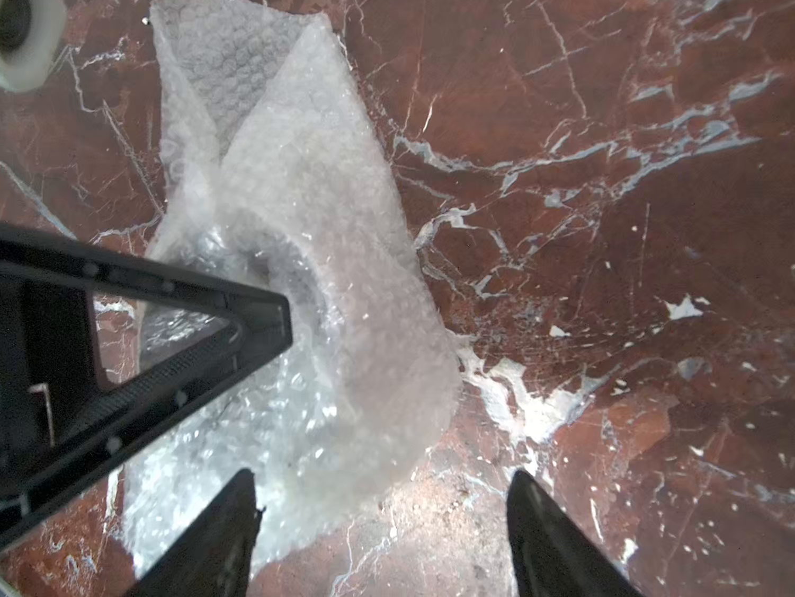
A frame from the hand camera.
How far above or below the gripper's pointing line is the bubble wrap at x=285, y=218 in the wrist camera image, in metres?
Up by 0.049 m
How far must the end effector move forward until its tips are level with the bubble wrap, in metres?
Approx. 0.063 m
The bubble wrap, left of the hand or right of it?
Left
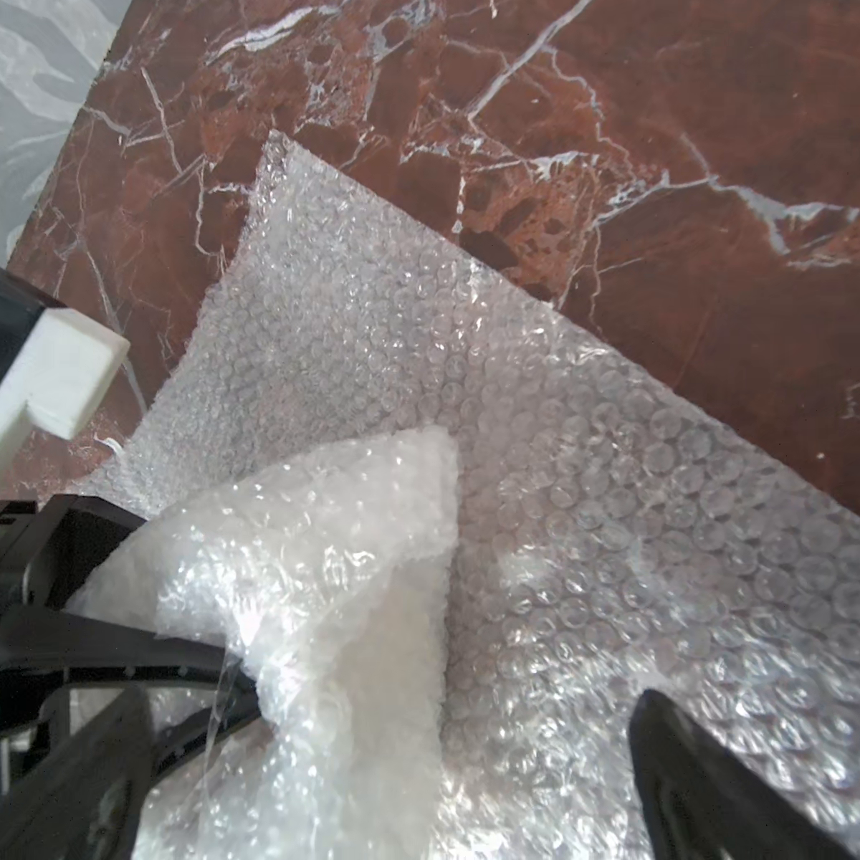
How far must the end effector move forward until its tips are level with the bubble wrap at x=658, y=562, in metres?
Approx. 0.068 m
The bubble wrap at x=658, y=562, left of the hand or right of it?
Right
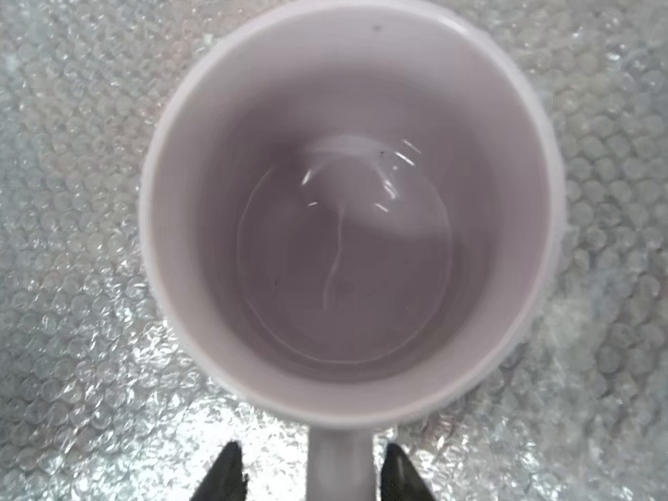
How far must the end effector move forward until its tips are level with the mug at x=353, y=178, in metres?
Approx. 0.076 m
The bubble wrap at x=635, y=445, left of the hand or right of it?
Right
